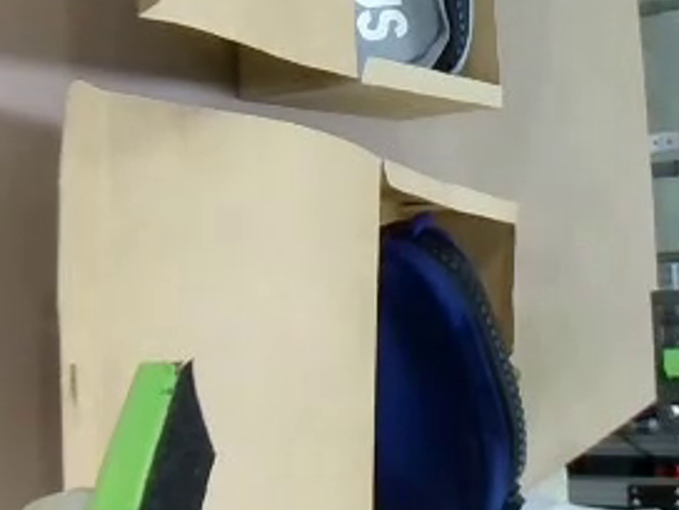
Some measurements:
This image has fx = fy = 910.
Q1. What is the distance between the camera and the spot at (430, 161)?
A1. The spot at (430, 161) appears at a camera distance of 69.7 centimeters.

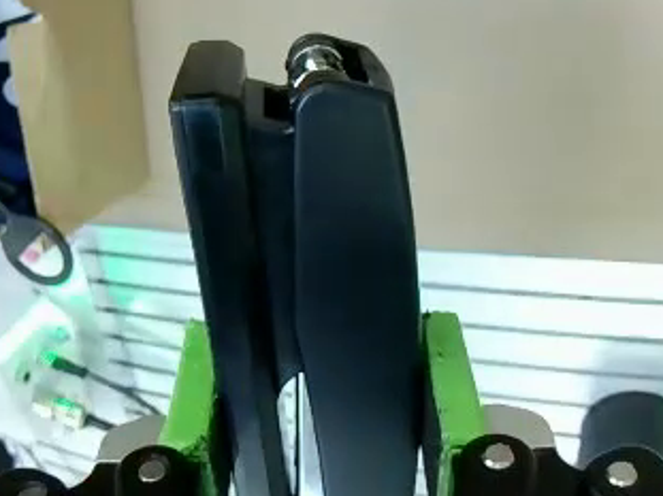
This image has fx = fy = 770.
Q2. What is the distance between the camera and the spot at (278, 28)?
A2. The spot at (278, 28) appears at a camera distance of 33.6 centimeters.

